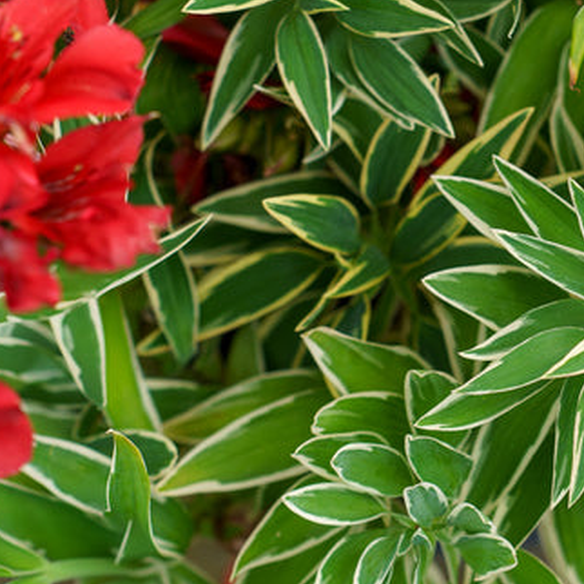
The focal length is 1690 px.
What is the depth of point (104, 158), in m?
0.457
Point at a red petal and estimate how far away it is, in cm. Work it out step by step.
Pixel: (93, 77)
Edge pixels: (33, 116), (142, 44)
Span in pixels = sqrt((142 - 33)**2 + (116 - 44)**2) = 131 px
Physical span ~ 3.5 cm
Depth = focal length * physical span / span in pixels = 1690 * 3.5 / 131 = 45.2 cm
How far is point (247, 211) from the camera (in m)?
0.658
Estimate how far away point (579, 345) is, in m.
0.549
